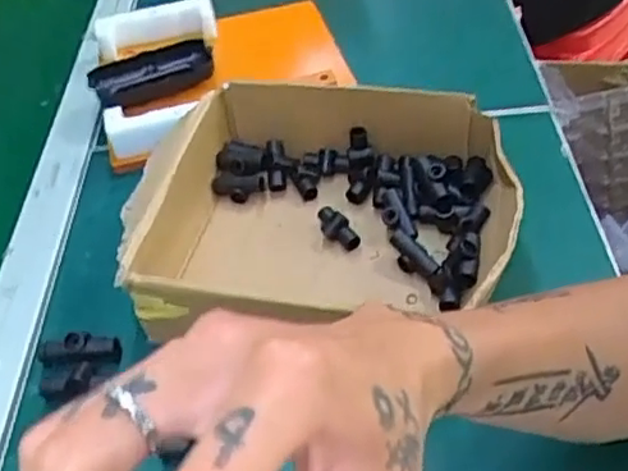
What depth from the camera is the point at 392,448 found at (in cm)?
20.4

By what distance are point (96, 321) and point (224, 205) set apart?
0.453 feet

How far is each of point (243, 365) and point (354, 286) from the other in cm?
34.2

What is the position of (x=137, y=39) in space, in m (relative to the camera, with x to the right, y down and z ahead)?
(-0.177, -0.197, 0.748)

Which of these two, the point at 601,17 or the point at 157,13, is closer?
the point at 157,13

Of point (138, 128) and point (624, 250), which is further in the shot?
point (624, 250)

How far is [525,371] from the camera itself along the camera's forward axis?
294 millimetres

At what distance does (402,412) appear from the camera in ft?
0.70

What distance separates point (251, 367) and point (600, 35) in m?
1.14

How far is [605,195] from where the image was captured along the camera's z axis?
88.7 cm

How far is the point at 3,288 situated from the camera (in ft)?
1.80

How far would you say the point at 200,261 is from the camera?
21.03 inches

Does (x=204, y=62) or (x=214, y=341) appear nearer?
(x=214, y=341)

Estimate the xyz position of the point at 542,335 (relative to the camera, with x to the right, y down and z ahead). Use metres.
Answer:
(0.095, 0.042, 0.305)

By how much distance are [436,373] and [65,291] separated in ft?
1.13

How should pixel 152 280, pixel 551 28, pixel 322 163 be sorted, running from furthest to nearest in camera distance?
pixel 551 28
pixel 322 163
pixel 152 280

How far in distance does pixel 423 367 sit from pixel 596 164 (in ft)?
2.29

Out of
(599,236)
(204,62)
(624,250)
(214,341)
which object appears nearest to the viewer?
(214,341)

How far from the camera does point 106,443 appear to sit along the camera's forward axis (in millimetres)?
174

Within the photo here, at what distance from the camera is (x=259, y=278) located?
0.52 metres

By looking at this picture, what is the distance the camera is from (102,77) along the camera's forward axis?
66.2 cm

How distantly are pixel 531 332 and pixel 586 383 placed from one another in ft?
0.15

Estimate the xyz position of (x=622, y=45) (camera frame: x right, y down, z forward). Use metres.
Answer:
(0.508, -0.313, 1.201)
